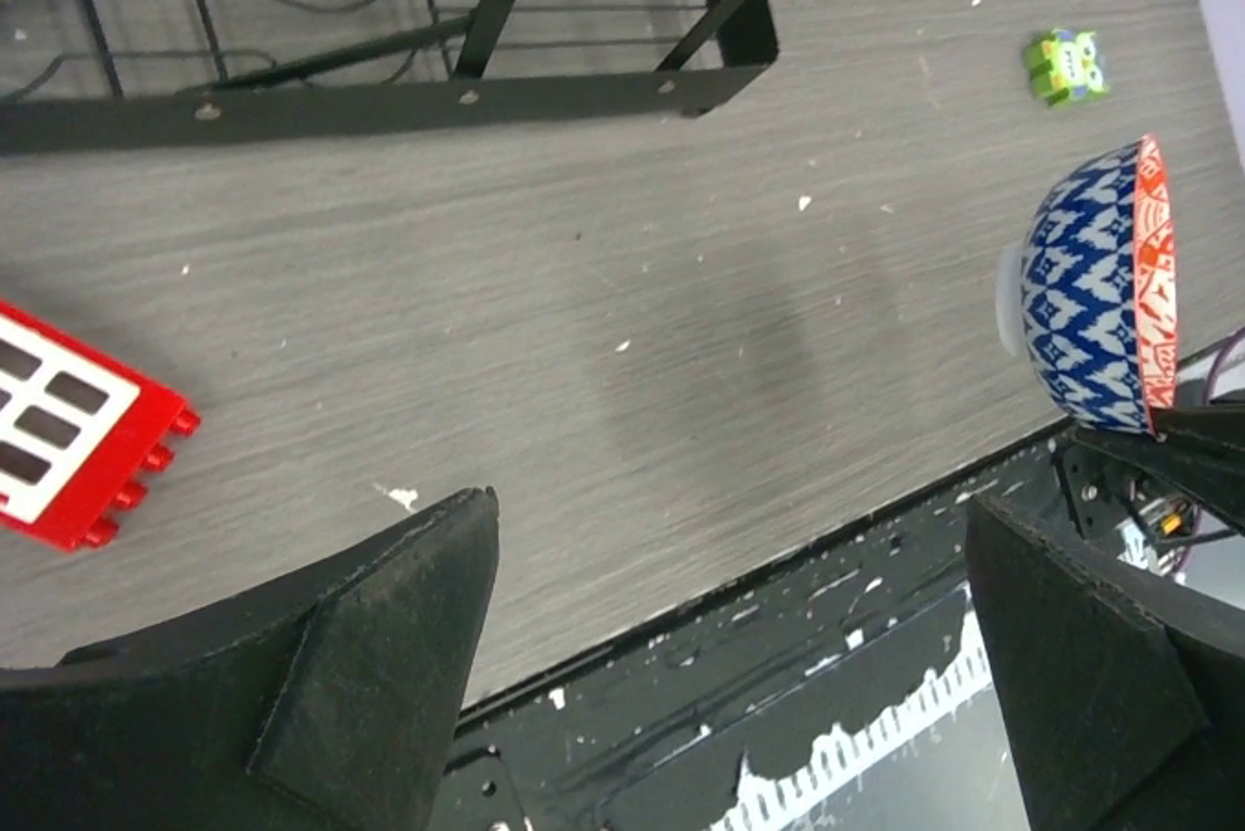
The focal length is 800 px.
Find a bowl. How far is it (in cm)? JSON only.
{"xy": [1084, 277], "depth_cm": 26.7}
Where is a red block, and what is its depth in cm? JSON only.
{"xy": [70, 417], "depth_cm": 27.3}
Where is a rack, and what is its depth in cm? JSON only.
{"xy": [140, 50], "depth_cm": 31.7}
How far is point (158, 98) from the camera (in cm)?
26.5
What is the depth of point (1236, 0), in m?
0.72
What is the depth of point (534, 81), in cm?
33.5
